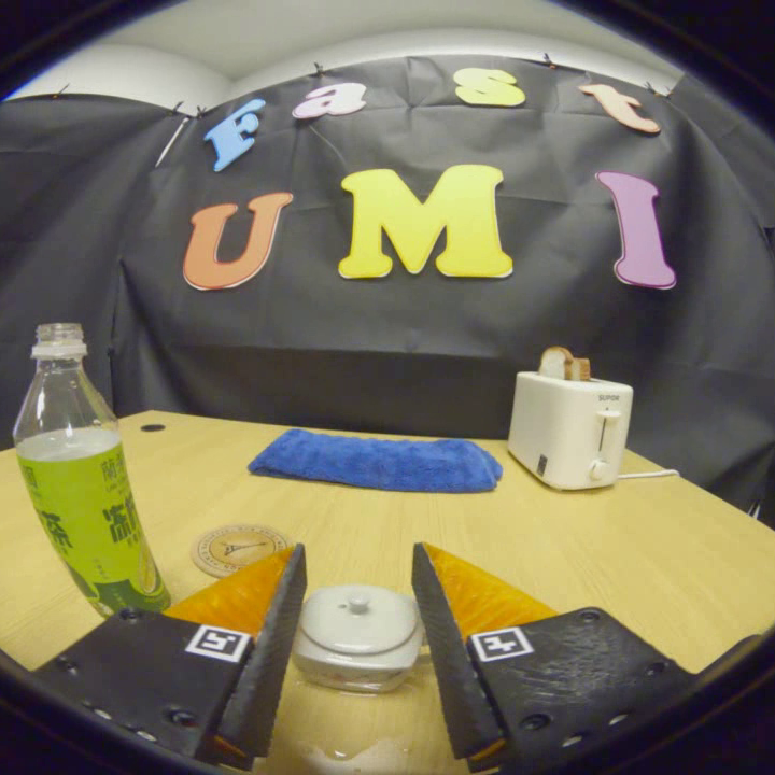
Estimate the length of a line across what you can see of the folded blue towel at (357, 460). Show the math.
Actual size ~ 37.0 cm
Edges: (258, 454), (503, 470)
Size in pixels = sqrt((503 - 258)**2 + (470 - 454)**2) = 246 px
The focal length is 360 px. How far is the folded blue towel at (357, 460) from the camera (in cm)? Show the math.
Distance = focal length * actual size / size in pixels = 360 * 37.0 / 246 = 54.1 cm
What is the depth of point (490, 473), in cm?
47.1
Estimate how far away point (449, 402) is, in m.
0.70
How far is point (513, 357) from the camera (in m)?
0.63
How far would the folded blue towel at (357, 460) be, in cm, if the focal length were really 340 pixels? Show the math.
Distance = focal length * actual size / size in pixels = 340 * 37.0 / 246 = 51.1 cm
